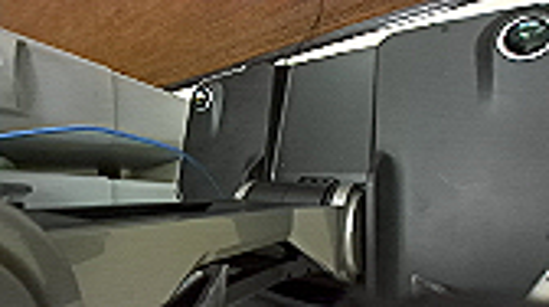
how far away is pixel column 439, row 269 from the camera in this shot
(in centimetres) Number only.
35.6
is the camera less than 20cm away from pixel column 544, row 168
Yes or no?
no
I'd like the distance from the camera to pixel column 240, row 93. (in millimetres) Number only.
588
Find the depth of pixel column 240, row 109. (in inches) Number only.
22.8
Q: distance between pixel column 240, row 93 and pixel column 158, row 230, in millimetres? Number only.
450
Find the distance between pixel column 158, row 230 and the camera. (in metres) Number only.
0.169
